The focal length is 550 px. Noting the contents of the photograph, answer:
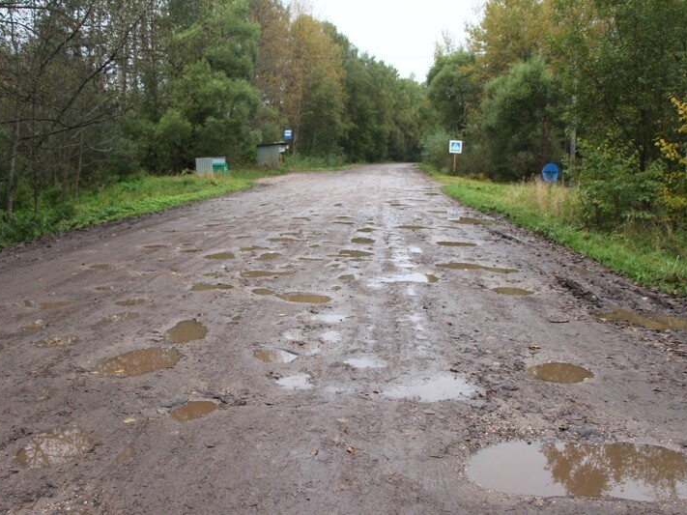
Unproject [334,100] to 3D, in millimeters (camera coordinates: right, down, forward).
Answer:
(-819, -14758, 51810)

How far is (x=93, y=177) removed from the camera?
2524 centimetres

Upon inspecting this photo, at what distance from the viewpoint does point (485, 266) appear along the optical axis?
829 centimetres

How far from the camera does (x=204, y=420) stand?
348 centimetres

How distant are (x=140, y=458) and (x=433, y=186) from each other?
23.8 meters

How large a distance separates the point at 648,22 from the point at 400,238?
677 cm

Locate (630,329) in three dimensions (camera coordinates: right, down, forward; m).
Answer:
(2.85, 0.71, 5.46)

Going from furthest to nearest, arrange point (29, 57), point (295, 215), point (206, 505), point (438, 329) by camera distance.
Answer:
point (295, 215) → point (29, 57) → point (438, 329) → point (206, 505)

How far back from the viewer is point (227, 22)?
3075 cm

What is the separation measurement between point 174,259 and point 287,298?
121 inches

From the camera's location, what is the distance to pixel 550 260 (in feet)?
29.2

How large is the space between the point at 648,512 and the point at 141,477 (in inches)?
99.5

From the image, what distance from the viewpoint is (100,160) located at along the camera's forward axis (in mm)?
23613

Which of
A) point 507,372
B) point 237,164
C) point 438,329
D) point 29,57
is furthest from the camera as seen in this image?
point 237,164

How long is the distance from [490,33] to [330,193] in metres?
19.8

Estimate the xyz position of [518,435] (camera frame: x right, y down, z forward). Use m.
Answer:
(1.06, 1.08, 3.34)

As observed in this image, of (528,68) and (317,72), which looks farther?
(317,72)

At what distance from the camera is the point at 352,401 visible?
3.76m

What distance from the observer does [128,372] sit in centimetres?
422

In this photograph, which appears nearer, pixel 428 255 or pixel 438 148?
pixel 428 255

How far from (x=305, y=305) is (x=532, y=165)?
87.6 ft

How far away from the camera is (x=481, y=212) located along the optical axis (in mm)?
15385

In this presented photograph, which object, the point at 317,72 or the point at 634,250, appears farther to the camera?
the point at 317,72
